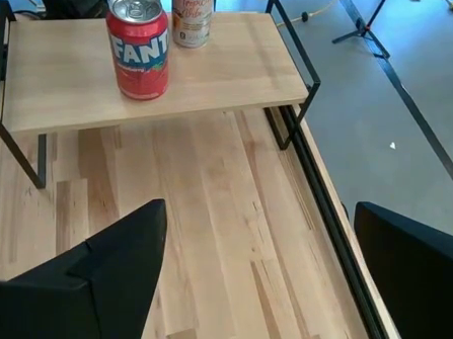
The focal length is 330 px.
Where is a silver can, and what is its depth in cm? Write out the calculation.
Pixel: (193, 9)
Edges: (172, 11), (213, 11)
Size in the image = 213 − 172 = 41 px
Real size ≈ 5.6 cm
Depth = focal length × real size ÷ size in the image = 330 × 5.6 ÷ 41 = 45.1 cm
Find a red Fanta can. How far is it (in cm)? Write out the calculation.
Pixel: (136, 18)
Edges: (111, 46), (168, 43)
Size in the image = √((168 − 111)² + (46 − 43)²) = 57 px
Real size ≈ 6.2 cm
Depth = focal length × real size ÷ size in the image = 330 × 6.2 ÷ 57 = 35.9 cm
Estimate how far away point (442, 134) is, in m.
1.934
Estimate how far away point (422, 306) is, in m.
0.076
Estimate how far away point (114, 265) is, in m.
0.067
